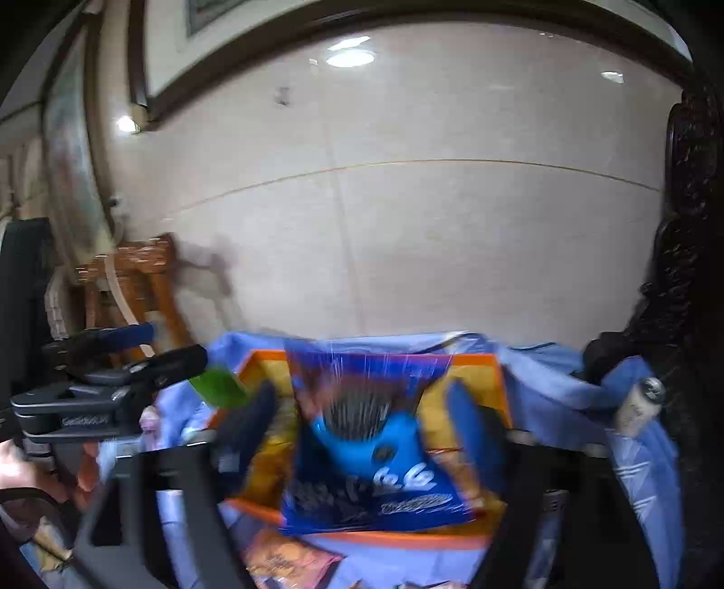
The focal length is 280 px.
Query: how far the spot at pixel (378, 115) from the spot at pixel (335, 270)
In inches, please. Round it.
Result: 10 inches
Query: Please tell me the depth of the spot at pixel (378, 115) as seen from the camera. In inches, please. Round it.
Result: 12 inches
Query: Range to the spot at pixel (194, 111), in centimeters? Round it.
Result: 34 centimeters
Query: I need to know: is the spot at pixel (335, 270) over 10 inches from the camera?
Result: yes
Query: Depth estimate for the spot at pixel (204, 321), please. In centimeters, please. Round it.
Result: 66 centimeters
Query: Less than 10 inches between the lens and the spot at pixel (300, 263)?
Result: no
